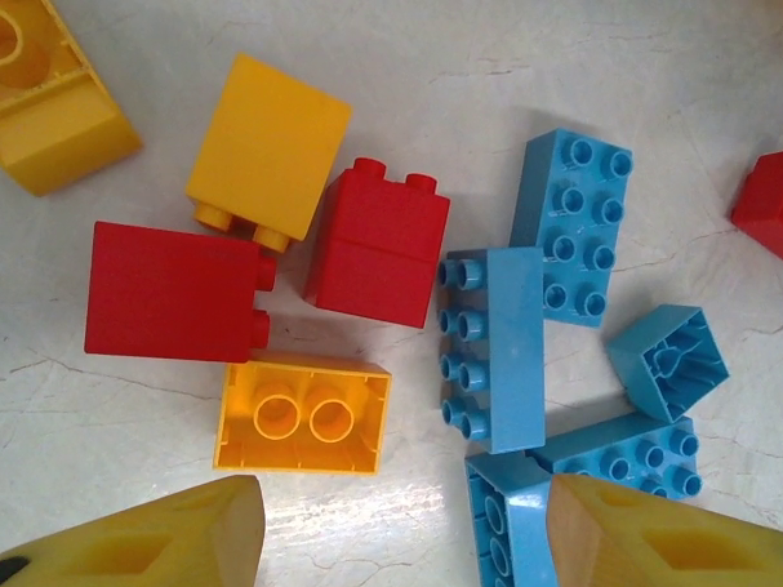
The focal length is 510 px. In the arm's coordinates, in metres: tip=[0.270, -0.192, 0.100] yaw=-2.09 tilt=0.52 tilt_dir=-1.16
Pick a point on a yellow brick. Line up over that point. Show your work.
Yellow brick: pixel (276, 129)
Spot straight below the gripper: (335, 422)
Offset right in the picture: about -0.017 m
Offset up in the picture: about 0.080 m
Picture right, in the arm's axes = (cos(yaw), sin(yaw)) = (cos(-2.09), sin(-2.09)) = (-0.496, -0.868)
Picture up, in the arm's axes = (-sin(yaw), cos(yaw)) = (0.868, -0.496)
Move = offset right * picture right + offset up * picture up = -0.017 * (-0.496, -0.868) + 0.080 * (0.868, -0.496) = (0.078, -0.025) m
New position = tip + move = (0.270, -0.192) + (0.078, -0.025) = (0.348, -0.217) m
Length of the move = sqrt(0.078^2 + (-0.025)^2) = 0.082 m
Already lined up (within 0.02 m)? 0.082 >= 0.02, so no
